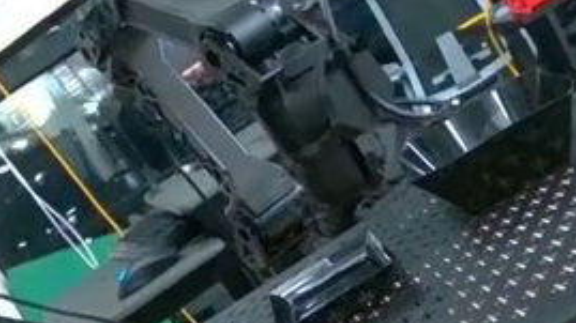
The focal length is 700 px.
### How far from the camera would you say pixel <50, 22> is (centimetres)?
357.6 centimetres

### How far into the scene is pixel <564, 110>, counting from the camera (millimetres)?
317 millimetres

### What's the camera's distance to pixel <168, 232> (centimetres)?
131.1 centimetres

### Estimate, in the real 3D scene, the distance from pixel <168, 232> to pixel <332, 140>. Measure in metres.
0.793 metres

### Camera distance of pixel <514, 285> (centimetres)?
25.0 centimetres

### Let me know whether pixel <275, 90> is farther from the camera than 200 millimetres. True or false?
true

